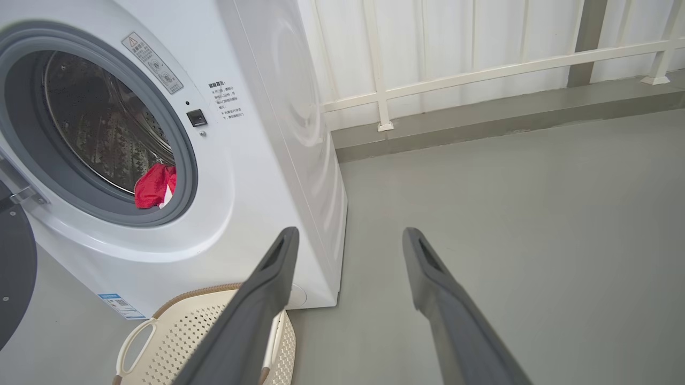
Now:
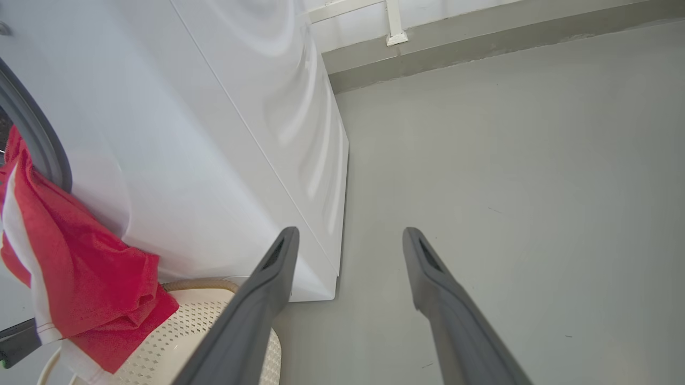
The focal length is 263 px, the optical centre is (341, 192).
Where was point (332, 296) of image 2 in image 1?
[334, 304]
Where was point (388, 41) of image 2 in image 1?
[379, 128]
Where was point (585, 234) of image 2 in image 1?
[509, 264]
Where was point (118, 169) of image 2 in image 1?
[232, 201]
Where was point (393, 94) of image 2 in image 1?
[382, 166]
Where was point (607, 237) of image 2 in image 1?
[523, 266]
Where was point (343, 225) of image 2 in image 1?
[343, 259]
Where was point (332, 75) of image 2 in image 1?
[337, 149]
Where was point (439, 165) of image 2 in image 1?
[414, 218]
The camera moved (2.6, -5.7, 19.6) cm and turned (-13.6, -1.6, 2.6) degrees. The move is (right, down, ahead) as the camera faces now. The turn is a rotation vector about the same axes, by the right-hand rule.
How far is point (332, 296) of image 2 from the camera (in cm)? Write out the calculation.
In image 1: (334, 304)
Lens distortion: small
With the camera's turn undone = (334, 304) rotated by (13.6, 1.6, -2.6) degrees = (345, 236)
Parallax in y = 236 - 296 = -60 px
Pixels from centre = 236 - 192 = 44 px
Depth = (focal length * move down - pixels from centre * move ahead) / parallax = (263 * (-5.7) - 44 * 19.6) / (-60) = (-1499.1 - 862.4) / (-60) = -2361.5 / (-60) = 39.4 cm
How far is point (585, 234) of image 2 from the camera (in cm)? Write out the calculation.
In image 1: (509, 264)
Lens distortion: too large to triangulate
Depth by eye: about 37.2 cm
